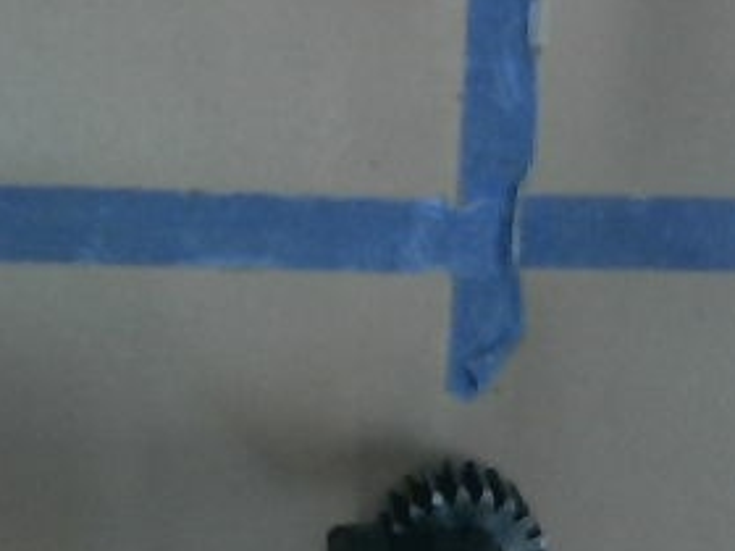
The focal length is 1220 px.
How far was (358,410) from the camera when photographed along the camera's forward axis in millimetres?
166

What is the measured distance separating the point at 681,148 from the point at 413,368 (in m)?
0.046

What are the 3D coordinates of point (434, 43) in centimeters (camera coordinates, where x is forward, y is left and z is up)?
(15.6, -0.9, 3.0)

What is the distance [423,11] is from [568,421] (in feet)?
0.193

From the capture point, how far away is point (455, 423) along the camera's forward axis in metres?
0.168

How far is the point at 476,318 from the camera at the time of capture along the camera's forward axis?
16.4cm

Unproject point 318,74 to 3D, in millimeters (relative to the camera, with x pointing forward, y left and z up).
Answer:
(155, 6, 26)

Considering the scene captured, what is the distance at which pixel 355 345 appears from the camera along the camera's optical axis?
16.3cm

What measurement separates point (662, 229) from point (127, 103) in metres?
0.073

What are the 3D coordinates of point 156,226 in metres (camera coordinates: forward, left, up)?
(0.157, 0.027, 0.006)

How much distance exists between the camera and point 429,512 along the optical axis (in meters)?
0.168

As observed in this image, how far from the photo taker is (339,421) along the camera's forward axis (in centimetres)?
16.6

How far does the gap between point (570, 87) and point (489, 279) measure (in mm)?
27

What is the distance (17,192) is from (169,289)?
0.023 m

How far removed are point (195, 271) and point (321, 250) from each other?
17 mm

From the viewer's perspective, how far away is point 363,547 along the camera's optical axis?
0.154m

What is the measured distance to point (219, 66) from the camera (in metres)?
0.153

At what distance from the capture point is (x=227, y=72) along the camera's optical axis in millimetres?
154
